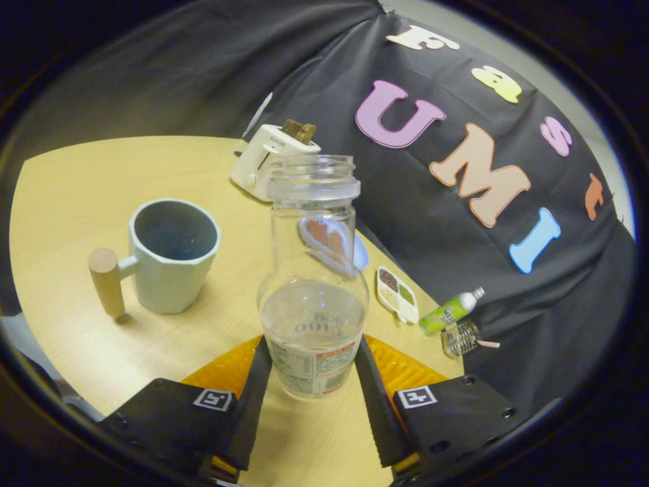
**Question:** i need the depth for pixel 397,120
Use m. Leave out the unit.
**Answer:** 0.650

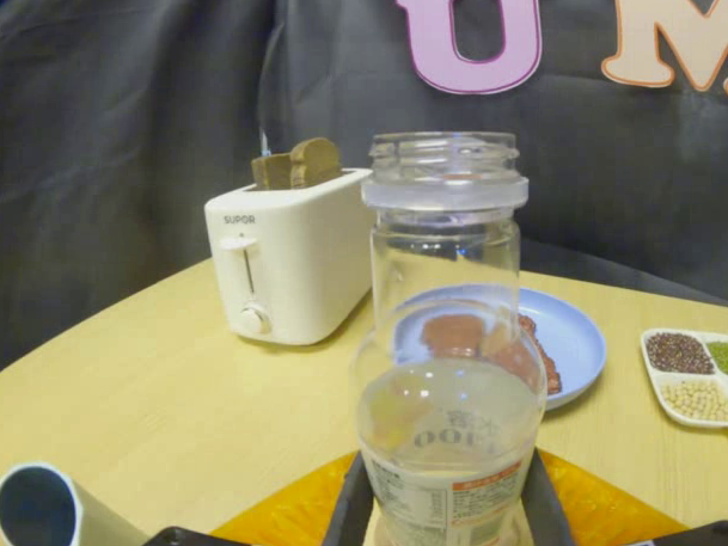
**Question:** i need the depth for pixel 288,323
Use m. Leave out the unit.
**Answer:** 0.387

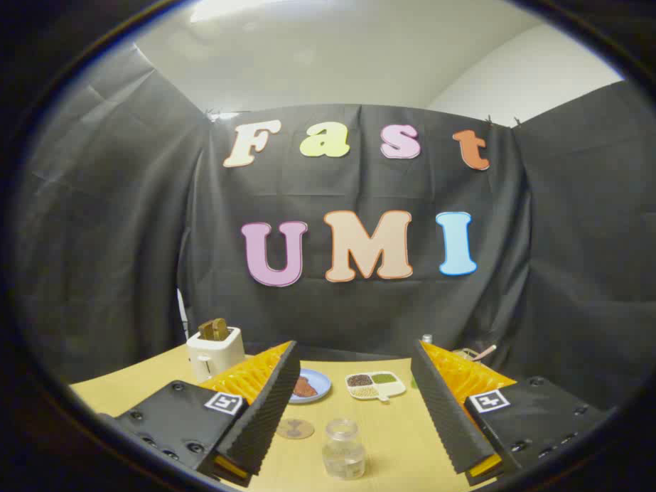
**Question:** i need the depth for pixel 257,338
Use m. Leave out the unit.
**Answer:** 0.887

